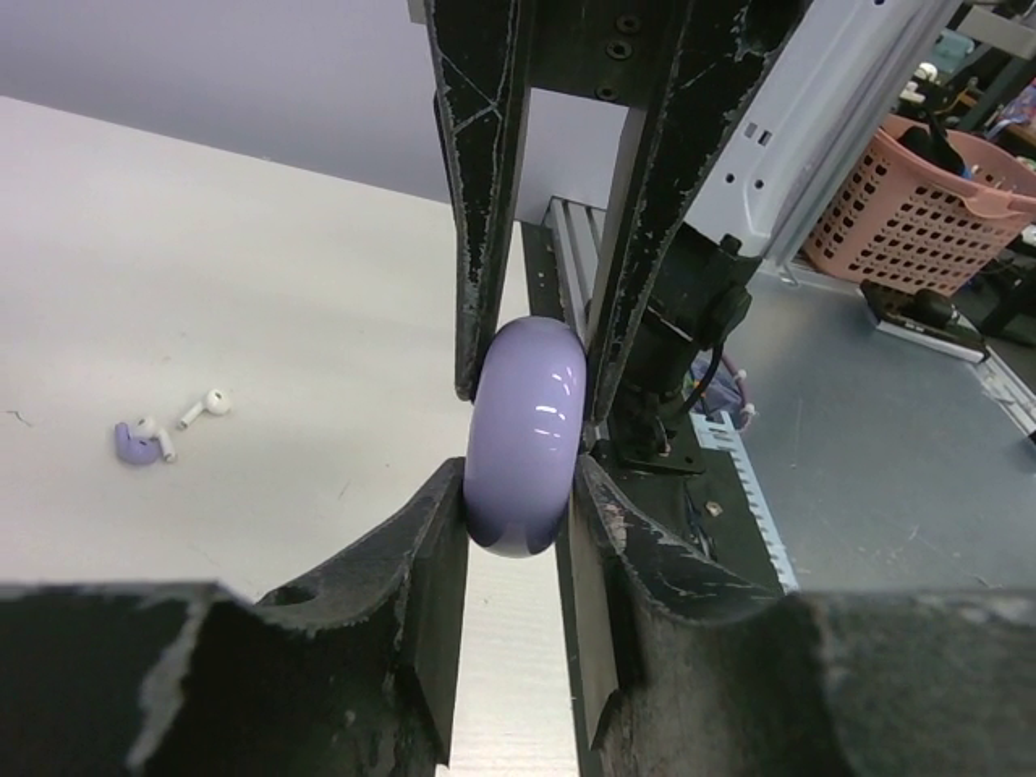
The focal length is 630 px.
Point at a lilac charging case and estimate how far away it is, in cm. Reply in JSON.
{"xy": [526, 420], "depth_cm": 11.2}
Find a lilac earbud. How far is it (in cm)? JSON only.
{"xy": [138, 452], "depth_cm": 33.8}
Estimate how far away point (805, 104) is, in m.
0.366
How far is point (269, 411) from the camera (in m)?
0.394
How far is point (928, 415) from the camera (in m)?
0.636
